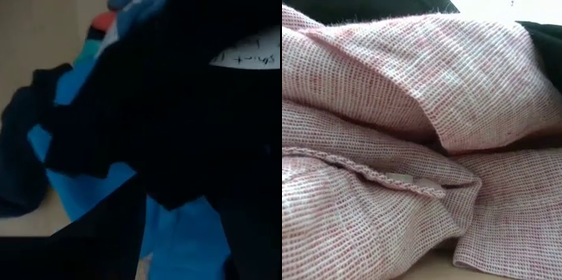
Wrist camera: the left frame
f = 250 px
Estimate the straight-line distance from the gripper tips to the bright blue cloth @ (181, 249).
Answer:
about 0.037 m
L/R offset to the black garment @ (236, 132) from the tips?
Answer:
0.023 m to the right
